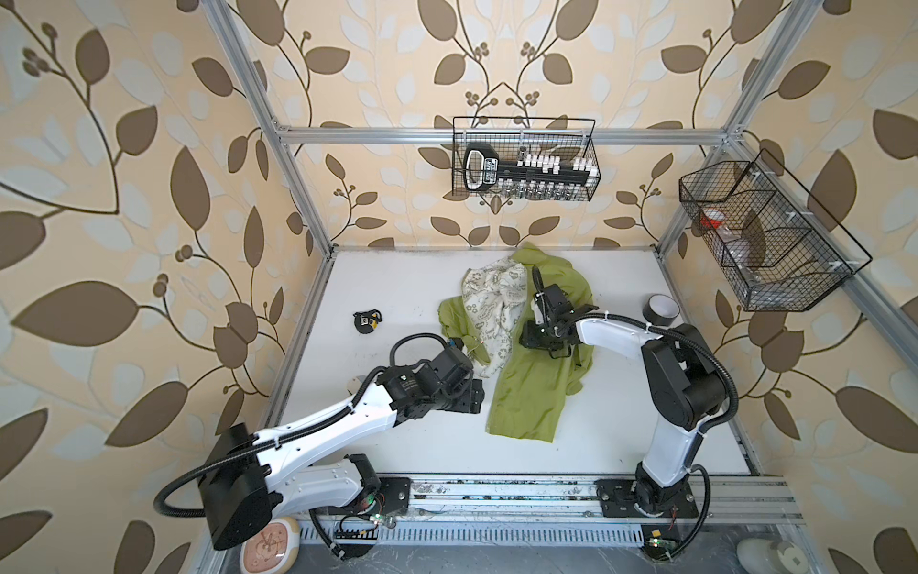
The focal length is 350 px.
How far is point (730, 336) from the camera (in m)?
0.959
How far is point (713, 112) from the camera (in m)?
0.900
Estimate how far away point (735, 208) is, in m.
0.882
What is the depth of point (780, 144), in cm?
79.9
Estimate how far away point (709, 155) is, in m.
0.984
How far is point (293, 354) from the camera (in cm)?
102.9
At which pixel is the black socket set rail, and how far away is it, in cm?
(526, 175), 86.0 cm
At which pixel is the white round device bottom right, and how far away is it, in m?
(761, 556), 0.638 m
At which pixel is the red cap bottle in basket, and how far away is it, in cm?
(714, 218), 82.2 cm
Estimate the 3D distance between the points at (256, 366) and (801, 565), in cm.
116.9
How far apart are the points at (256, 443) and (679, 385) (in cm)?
56.4
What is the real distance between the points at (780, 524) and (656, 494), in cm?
32.7
